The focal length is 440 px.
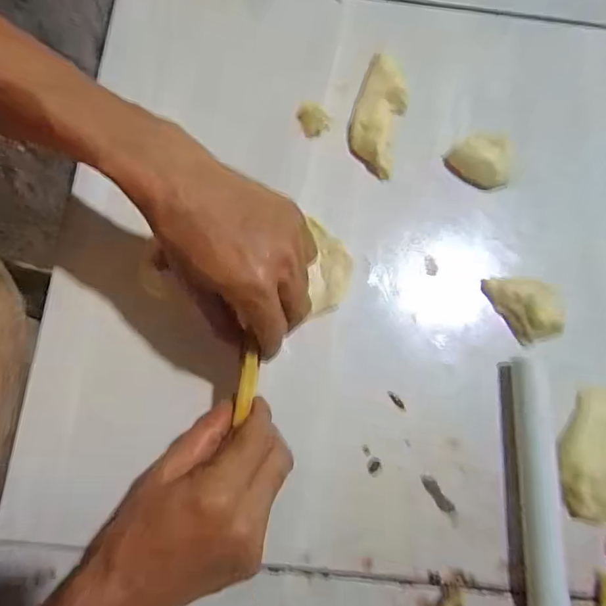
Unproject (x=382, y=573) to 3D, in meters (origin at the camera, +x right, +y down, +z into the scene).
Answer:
(0.057, 0.194, 0.318)

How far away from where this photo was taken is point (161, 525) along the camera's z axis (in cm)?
23.2

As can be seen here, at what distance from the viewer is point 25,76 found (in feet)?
0.78

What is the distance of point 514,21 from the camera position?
42.4 cm

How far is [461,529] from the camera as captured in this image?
0.33m

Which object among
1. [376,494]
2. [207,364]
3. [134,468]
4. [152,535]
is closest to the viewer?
[152,535]

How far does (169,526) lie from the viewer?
23.1cm

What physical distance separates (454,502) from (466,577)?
1.96 inches

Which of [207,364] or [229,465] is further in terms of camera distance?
[207,364]

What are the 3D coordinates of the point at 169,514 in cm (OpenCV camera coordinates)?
(-7.0, 11.1, 23.2)

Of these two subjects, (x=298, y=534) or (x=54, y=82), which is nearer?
(x=54, y=82)

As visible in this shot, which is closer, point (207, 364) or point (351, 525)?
point (351, 525)

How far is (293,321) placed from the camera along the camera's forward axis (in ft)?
0.91

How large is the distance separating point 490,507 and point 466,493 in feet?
0.06

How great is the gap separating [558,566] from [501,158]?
0.32 m

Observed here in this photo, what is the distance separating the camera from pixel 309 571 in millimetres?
317

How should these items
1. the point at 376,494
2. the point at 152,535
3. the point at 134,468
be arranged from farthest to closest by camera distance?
the point at 376,494
the point at 134,468
the point at 152,535

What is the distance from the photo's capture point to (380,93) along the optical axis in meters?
0.39

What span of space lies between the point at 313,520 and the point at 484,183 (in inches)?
12.06

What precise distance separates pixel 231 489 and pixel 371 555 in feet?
0.47

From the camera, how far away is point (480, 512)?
0.33m

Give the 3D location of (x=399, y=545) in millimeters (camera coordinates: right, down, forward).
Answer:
(70, 177, 323)

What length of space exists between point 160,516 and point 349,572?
0.16 m
